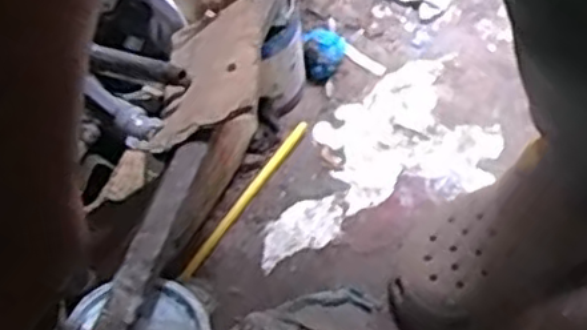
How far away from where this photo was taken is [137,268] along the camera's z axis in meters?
0.537

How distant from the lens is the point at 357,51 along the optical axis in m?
0.927

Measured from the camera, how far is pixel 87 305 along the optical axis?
58.2 centimetres

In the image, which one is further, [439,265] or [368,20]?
[368,20]

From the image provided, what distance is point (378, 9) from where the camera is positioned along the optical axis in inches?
38.84

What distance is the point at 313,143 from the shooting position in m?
0.854

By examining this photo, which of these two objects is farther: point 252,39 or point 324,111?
point 324,111

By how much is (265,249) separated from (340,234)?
0.237ft

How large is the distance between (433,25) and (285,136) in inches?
9.39

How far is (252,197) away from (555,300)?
0.295m

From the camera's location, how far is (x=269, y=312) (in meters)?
0.721

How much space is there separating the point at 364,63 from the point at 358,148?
11.8cm

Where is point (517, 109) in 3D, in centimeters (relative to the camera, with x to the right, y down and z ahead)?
(23.3, -5.7, 86.8)

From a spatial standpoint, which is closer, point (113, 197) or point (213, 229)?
point (113, 197)

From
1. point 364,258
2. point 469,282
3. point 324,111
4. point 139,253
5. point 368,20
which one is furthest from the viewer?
point 368,20

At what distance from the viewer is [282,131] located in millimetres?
856

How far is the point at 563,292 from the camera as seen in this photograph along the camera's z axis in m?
0.725

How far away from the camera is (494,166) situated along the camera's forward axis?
2.718 ft

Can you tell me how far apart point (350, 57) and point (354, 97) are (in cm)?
5.3

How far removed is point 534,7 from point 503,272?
246 mm

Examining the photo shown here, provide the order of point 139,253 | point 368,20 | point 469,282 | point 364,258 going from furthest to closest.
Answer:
point 368,20
point 364,258
point 469,282
point 139,253

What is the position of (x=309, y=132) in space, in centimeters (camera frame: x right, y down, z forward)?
(1.7, -3.4, 86.1)

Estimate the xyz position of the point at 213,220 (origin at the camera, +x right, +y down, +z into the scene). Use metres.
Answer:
(-0.076, 0.053, 0.780)
